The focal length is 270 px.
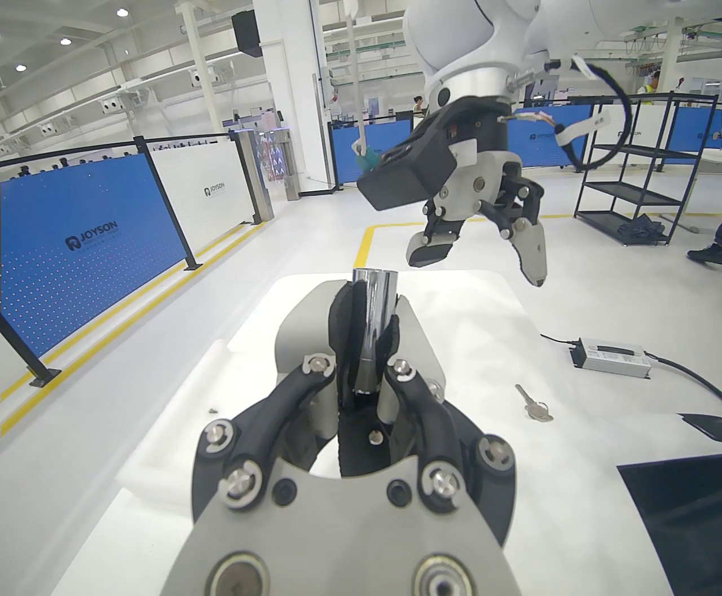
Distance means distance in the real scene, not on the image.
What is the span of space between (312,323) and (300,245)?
2.906 metres

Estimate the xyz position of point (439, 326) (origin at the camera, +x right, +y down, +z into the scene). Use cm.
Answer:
(18.4, 4.5, 52.5)

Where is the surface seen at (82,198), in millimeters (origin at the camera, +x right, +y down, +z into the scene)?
(-1780, -706, 1706)

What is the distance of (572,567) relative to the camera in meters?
0.216

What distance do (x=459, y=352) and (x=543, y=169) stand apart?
5.631 metres

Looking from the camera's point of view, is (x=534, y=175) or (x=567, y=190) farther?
(x=534, y=175)

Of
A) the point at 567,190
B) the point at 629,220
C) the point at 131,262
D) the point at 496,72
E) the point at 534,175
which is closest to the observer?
the point at 496,72

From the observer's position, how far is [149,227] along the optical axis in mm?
2227

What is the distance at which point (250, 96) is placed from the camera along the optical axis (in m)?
4.740

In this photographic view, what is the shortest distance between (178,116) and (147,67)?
0.960 metres

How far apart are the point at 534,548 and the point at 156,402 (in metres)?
1.517

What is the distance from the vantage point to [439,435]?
0.227ft

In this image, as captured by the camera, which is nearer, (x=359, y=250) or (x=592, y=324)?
(x=592, y=324)

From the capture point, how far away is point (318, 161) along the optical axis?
15.560ft

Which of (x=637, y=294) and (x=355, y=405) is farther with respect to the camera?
(x=637, y=294)

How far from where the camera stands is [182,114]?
4.782 metres

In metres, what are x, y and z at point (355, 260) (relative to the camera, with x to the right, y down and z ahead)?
(0.086, -0.378, 2.397)

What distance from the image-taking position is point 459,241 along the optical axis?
2.494 m

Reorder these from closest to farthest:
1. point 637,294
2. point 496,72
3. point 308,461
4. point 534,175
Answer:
1. point 308,461
2. point 496,72
3. point 637,294
4. point 534,175

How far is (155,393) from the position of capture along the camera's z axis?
1.312 metres

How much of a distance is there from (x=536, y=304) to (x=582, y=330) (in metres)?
0.283

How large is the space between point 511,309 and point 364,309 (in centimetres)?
54.0

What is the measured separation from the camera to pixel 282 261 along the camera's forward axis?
2593 millimetres
